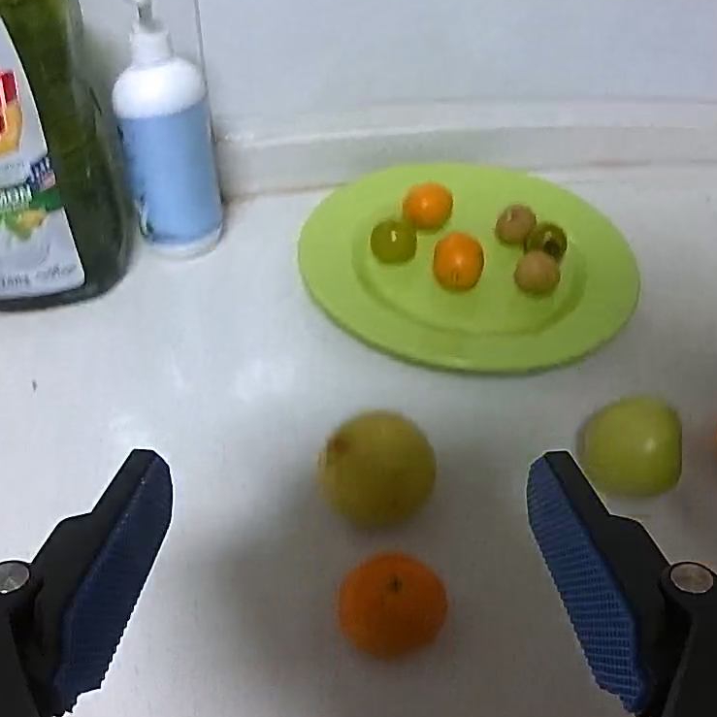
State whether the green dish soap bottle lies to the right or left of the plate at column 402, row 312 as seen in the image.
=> left
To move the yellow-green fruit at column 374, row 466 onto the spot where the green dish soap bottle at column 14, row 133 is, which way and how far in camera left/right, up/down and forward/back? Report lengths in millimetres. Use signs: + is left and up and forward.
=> [193, 156, 57]
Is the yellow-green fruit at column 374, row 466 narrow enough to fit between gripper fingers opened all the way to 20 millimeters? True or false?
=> False
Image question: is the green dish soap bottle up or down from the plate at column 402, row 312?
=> up
